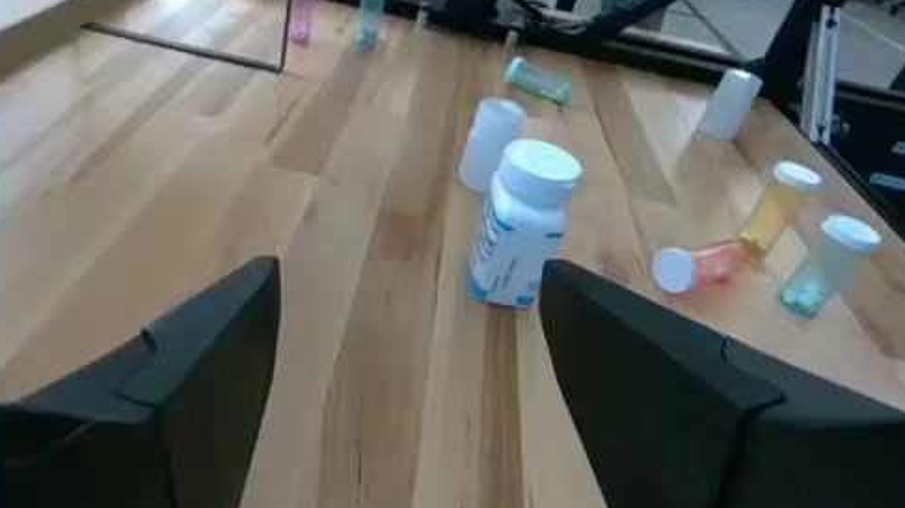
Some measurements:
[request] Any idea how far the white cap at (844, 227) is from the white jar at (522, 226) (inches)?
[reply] 8.0 in
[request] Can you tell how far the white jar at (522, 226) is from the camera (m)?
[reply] 0.301 m
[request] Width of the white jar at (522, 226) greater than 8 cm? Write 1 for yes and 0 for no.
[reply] 0
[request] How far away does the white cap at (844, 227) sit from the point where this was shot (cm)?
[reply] 34.5 cm
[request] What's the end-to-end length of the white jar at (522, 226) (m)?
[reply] 0.089 m
